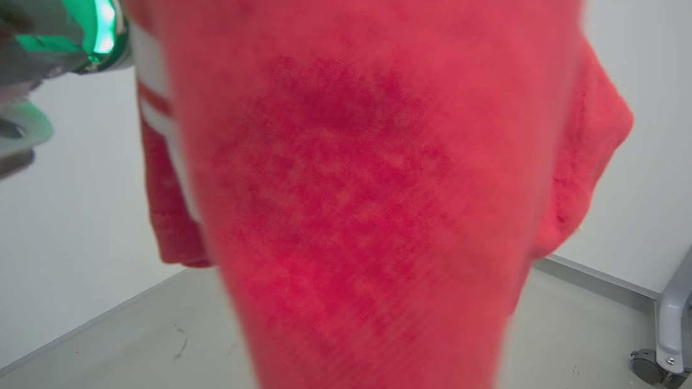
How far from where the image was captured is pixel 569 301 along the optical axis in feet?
2.46

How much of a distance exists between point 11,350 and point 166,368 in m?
0.28

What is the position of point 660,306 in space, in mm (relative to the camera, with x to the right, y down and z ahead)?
(679, 242, 634)

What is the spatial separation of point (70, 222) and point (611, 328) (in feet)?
3.77

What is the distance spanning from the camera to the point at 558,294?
2.532 ft

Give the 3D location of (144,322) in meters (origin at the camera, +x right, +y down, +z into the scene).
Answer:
(-0.464, 0.296, 0.718)

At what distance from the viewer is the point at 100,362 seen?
62.8 centimetres

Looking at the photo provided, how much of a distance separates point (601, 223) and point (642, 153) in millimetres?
177

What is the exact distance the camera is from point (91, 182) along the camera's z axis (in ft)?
1.91

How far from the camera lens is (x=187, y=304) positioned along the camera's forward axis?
768 mm

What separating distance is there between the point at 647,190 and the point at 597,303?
0.30m

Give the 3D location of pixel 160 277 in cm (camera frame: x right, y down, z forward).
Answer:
(-45.2, 20.3, 76.4)

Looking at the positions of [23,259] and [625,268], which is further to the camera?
[625,268]

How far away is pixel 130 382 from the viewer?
1.968 ft

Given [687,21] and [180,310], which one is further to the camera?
[180,310]

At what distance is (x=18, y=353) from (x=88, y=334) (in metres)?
0.12

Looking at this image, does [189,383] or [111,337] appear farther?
[111,337]

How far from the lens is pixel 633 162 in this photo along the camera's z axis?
2.009ft

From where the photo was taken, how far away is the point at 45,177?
52.6 cm

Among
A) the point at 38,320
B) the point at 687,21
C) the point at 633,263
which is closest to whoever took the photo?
the point at 687,21

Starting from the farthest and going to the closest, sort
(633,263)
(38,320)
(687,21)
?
1. (633,263)
2. (38,320)
3. (687,21)

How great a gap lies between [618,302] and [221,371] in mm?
932

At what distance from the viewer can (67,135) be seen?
0.53m
